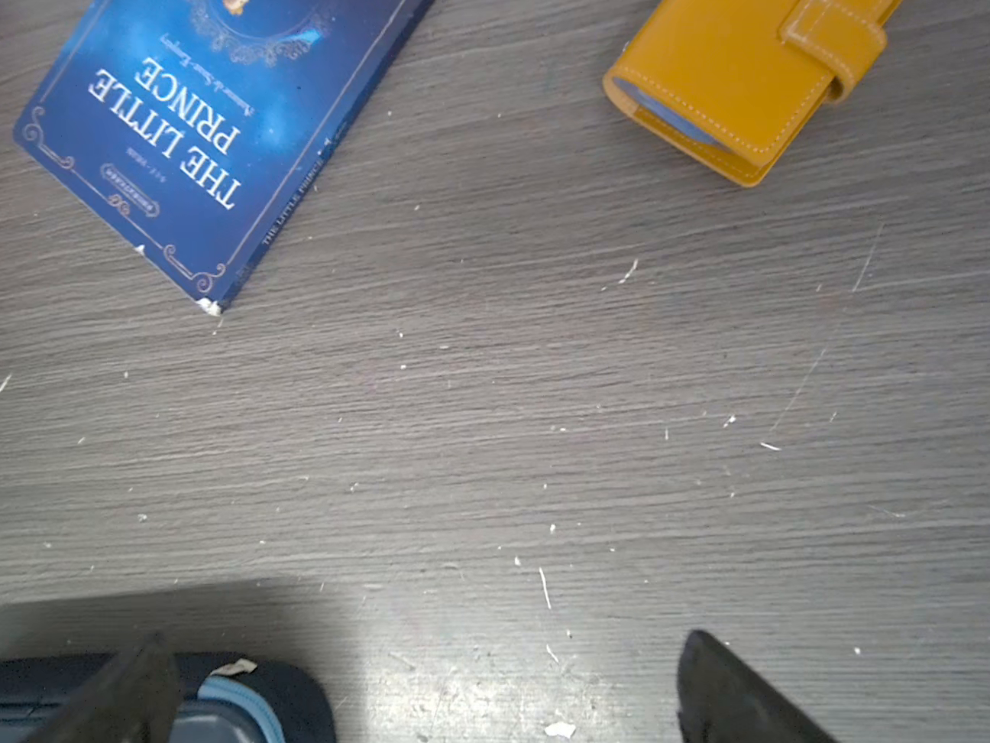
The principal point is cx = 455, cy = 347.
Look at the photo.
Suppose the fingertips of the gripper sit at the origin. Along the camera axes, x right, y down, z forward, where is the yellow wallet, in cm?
13.4, -16.7, 10.7
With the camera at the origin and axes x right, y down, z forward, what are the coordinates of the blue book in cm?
-9.5, -12.6, 25.4
